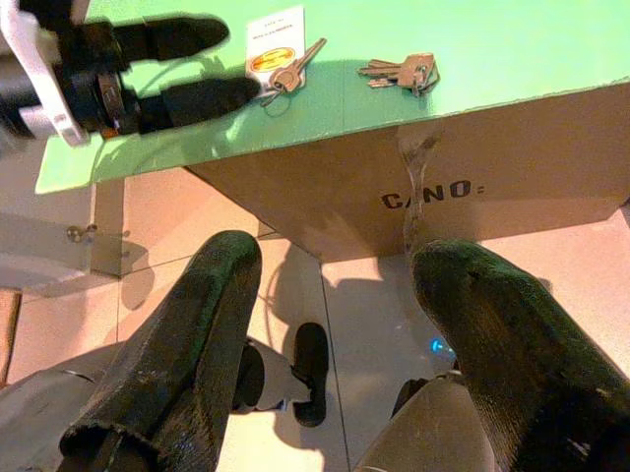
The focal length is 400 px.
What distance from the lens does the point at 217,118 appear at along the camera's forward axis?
0.24 metres

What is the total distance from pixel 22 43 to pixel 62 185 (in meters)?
0.19

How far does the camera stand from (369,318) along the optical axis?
2.270 feet

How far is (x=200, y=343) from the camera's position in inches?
2.48

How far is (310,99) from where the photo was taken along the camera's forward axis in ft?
0.94

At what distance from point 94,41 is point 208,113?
0.07 meters

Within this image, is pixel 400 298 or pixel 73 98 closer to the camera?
pixel 73 98

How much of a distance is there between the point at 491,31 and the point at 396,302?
0.50 metres

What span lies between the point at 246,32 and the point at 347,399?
1.904ft

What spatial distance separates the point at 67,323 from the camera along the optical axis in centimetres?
98.6

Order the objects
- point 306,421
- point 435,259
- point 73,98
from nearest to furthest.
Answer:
1. point 435,259
2. point 73,98
3. point 306,421

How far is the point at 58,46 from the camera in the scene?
7.77 inches

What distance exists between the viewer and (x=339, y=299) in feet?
2.37

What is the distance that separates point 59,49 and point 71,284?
888 millimetres

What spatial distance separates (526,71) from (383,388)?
0.55 metres

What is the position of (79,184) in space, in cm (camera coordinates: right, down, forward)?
(-19.9, -3.9, 33.4)

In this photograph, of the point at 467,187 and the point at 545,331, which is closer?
the point at 545,331

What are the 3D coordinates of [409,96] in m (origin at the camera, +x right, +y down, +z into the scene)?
(0.062, -0.087, 0.256)

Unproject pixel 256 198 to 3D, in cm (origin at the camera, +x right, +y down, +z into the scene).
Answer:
(-6.3, -3.5, 43.0)

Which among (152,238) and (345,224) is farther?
(152,238)

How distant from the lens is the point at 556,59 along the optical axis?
0.23m

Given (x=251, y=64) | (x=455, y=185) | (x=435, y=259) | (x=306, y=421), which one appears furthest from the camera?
(x=306, y=421)

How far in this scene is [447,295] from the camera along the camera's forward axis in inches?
3.48
